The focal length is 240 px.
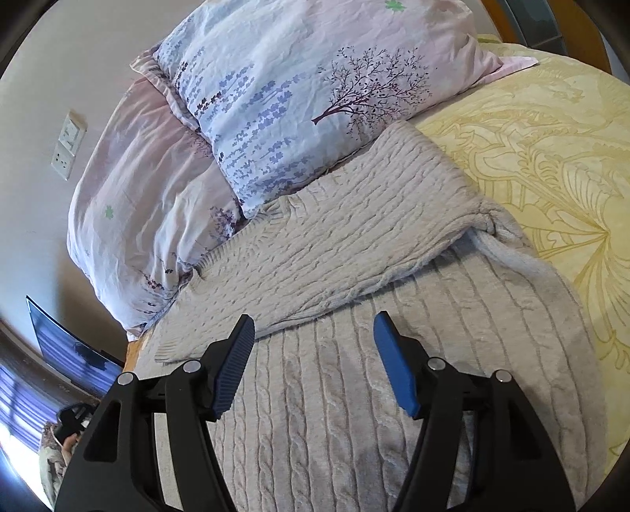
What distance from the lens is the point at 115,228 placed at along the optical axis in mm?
310

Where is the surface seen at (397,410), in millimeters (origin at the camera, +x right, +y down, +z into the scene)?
(37, 69, 87)

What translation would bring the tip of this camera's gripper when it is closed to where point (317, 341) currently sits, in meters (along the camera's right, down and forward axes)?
(0.000, 0.016, 0.013)

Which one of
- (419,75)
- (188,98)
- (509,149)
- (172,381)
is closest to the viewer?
(172,381)

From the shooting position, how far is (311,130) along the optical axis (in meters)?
0.23

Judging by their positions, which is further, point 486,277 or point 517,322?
point 486,277

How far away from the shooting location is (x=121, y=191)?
0.29 metres

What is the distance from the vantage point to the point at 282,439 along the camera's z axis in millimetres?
110

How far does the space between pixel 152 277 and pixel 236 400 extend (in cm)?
32.4

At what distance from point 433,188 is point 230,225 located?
0.28m

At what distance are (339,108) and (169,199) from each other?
0.921ft

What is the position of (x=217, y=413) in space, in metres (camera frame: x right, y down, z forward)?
(-0.031, 0.051, 0.061)

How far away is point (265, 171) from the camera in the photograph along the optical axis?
0.26 meters

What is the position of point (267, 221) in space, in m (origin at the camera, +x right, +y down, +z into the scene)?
(-0.058, -0.042, 0.292)

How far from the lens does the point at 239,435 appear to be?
12.9 centimetres

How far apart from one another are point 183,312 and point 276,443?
0.28m

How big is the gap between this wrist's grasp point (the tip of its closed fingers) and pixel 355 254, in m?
0.06

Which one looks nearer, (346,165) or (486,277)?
(486,277)

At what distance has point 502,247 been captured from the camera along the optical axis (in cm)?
8.6

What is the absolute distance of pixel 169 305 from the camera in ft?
1.39

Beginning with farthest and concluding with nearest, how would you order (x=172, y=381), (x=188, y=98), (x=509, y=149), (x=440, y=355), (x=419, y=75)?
(x=188, y=98) > (x=419, y=75) > (x=509, y=149) > (x=440, y=355) > (x=172, y=381)

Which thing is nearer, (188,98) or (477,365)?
(477,365)

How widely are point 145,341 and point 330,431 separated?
0.53m

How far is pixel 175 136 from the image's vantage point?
287 millimetres

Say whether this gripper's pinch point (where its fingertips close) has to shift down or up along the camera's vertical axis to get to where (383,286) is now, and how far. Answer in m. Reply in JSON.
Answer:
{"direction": "up", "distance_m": 0.019}

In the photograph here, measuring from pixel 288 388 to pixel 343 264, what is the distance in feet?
0.29

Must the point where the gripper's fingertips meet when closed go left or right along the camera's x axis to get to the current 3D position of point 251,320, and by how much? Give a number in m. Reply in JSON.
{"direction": "left", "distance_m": 0.033}
